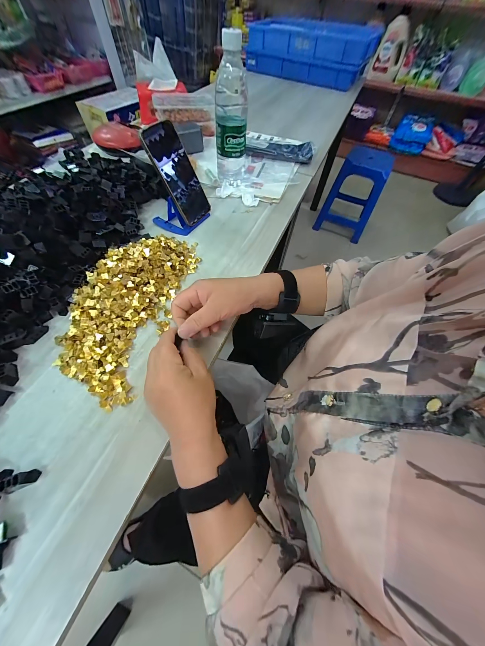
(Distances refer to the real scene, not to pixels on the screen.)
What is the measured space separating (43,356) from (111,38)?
244.4 centimetres

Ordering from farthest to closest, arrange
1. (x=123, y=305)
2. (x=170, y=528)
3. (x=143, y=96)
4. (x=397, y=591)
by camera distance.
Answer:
(x=143, y=96) > (x=170, y=528) > (x=123, y=305) > (x=397, y=591)

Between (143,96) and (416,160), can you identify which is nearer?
(143,96)

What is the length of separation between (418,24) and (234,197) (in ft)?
6.563

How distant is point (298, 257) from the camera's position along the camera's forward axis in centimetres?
150.2

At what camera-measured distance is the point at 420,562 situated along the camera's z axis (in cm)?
12.4

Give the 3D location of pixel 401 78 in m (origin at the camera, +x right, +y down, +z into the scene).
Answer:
(1.097, -1.684, 1.499)

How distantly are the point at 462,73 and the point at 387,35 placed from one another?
55.4 cm

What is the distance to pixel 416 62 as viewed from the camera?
1432 millimetres

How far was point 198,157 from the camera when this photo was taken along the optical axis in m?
0.593

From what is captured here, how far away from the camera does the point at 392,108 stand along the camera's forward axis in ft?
6.132

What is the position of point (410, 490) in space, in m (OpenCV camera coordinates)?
(0.116, 0.116, 0.150)

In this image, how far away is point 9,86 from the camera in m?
1.202

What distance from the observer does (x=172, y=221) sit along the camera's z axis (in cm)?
45.6

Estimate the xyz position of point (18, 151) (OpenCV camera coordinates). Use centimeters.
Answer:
(-146.1, -112.4, 142.3)

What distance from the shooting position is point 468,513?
0.127 metres

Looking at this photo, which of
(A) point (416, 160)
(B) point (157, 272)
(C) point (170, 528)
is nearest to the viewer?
(B) point (157, 272)

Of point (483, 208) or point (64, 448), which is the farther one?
point (483, 208)

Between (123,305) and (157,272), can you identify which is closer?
(123,305)

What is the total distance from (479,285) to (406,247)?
231.5cm

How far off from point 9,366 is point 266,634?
38.1 centimetres

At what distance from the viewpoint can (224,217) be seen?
1.560 feet

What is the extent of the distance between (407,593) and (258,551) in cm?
11.9
